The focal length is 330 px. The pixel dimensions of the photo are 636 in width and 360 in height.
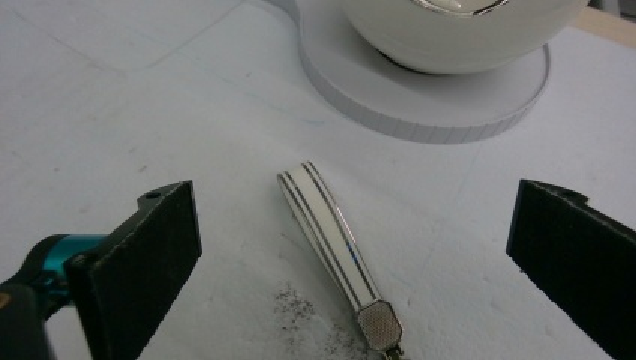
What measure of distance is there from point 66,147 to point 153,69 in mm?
71

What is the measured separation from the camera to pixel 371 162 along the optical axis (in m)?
0.182

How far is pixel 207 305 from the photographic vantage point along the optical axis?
0.463ft

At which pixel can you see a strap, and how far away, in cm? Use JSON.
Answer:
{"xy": [330, 240], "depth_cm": 14.1}

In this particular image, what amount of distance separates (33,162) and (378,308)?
0.191 meters

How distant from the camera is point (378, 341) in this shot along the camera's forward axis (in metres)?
0.129

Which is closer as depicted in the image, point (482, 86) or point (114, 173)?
point (114, 173)

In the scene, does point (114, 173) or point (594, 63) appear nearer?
point (114, 173)

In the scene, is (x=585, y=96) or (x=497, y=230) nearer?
(x=497, y=230)

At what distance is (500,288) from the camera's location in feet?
0.493

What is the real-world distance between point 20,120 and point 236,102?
4.81 inches

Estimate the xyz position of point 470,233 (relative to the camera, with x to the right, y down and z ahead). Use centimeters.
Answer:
(7.7, 2.6, 16.3)

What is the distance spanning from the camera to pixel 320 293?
0.146 metres

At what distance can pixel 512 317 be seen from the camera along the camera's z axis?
0.473 ft

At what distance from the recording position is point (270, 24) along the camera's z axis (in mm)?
238

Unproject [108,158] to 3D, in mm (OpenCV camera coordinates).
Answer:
(-113, -12, 176)

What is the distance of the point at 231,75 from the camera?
0.690 feet

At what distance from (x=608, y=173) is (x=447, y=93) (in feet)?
0.333
